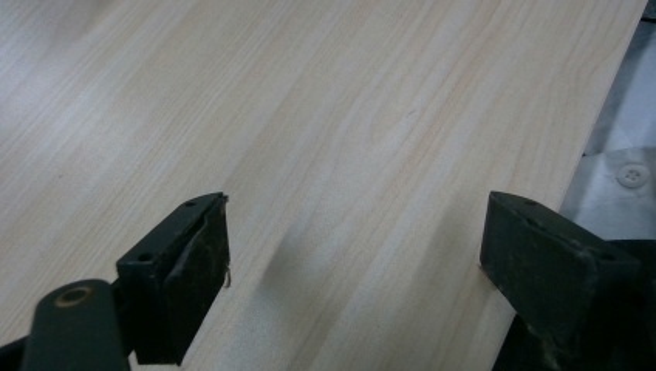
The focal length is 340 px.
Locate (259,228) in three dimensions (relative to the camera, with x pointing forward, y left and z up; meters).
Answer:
(0.125, 0.026, -0.016)

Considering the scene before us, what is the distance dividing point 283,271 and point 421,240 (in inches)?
1.91

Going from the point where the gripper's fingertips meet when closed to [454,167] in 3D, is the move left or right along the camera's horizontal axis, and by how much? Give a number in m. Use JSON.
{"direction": "right", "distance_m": 0.035}

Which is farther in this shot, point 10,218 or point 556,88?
point 10,218

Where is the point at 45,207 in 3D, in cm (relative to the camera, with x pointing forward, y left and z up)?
(14.7, 12.5, -1.0)

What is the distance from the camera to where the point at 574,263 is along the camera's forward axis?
2.34 inches

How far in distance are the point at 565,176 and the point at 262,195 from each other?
4.20 inches

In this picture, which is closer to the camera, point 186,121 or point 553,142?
point 553,142

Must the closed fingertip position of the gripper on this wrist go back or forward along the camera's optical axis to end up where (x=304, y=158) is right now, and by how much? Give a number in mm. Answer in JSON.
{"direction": "forward", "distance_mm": 19}

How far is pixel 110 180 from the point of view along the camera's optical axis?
0.15 m

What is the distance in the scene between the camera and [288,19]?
16.1 centimetres

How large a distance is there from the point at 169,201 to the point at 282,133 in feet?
0.18

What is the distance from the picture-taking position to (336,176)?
127mm

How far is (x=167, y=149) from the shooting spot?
146 millimetres

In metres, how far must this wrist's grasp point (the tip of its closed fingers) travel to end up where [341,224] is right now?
0.01

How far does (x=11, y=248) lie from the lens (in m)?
0.14

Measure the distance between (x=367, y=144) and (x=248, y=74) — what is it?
0.07 meters

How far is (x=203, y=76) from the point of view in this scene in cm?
15.8

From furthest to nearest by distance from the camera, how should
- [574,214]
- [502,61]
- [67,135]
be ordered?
[67,135]
[502,61]
[574,214]

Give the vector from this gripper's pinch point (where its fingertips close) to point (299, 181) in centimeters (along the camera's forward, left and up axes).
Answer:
(1.5, 2.1, 0.9)

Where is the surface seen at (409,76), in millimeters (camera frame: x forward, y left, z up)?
(137, -33, 45)

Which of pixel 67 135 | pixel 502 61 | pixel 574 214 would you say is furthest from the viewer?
pixel 67 135

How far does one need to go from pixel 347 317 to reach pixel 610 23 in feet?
0.49

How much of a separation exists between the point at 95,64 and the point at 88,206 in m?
0.08

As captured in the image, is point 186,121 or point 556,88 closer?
point 556,88

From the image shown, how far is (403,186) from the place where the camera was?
121 millimetres

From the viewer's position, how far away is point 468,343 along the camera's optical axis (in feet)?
0.33
